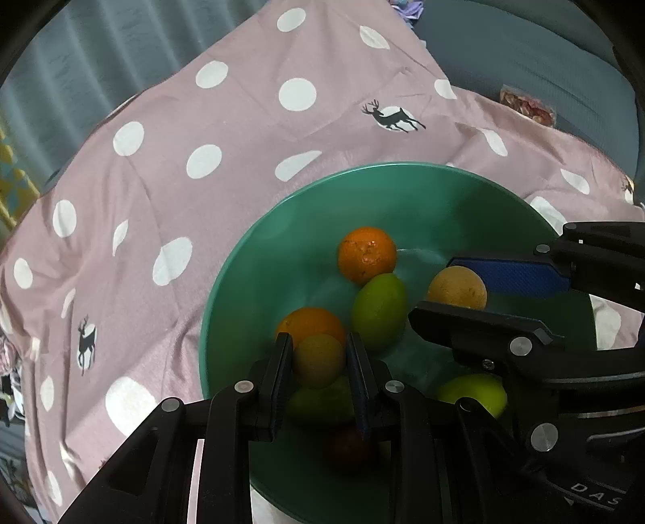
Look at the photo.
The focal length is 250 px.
(1) Need the closer of the dull yellow-orange round fruit near (x=317, y=361) and point (x=326, y=397) to the camera.
Solution: the dull yellow-orange round fruit near (x=317, y=361)
(2) Between the green bowl near (x=250, y=257) and the orange near (x=312, y=323), what's the distance?
Solution: approximately 2.1 inches
(3) What's the distance from my viewpoint to the orange near (x=312, y=323)?
Solution: approximately 5.7 inches
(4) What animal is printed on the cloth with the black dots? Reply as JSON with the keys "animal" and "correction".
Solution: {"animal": "deer", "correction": "The dots on the cloth are white, not black; the deer are the dark shapes."}
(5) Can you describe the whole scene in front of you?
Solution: Your dark gripper reaches over a bowl holding several round and oval fruits in orange, yellowish and green tones. The bowl rests on a patterned cloth, with blue-grey fabric surfaces visible behind it. A small packet lies on the fabric near the upper right.
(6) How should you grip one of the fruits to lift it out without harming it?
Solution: Close your jaws gently around its sides, using only enough force to keep it from slipping, so you don't bruise it.
